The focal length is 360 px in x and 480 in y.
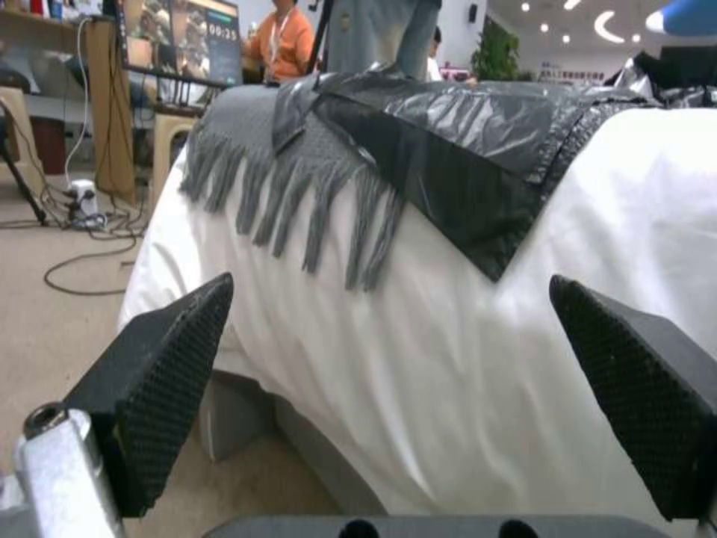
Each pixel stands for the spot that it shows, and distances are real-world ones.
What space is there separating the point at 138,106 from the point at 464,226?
76.46 inches

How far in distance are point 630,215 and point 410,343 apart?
0.159 m

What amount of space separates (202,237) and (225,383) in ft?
0.567

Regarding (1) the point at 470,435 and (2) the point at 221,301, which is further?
(1) the point at 470,435

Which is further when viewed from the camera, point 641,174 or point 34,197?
point 34,197

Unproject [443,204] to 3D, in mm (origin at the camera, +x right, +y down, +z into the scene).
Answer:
(65, -37, 277)

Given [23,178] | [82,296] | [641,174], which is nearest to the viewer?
[641,174]

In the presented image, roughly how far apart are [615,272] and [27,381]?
992mm

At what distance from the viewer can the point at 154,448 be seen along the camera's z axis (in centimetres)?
8.0

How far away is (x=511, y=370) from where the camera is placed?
24.3cm

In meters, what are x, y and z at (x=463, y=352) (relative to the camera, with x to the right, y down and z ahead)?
(0.077, 0.046, 0.263)

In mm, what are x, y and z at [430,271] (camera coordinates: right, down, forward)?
(56, 2, 283)

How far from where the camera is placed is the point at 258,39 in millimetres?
2048

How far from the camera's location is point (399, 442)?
295 millimetres

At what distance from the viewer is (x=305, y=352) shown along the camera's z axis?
1.192ft

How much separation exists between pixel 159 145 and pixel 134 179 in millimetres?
359

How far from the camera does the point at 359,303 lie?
1.051 feet

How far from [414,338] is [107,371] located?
234 mm

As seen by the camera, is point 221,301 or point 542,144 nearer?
point 221,301

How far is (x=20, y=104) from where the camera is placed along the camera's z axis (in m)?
1.457

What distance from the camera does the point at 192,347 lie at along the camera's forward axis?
96 millimetres

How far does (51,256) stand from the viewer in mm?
1187

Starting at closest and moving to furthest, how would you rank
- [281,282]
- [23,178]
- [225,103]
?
[281,282] → [225,103] → [23,178]
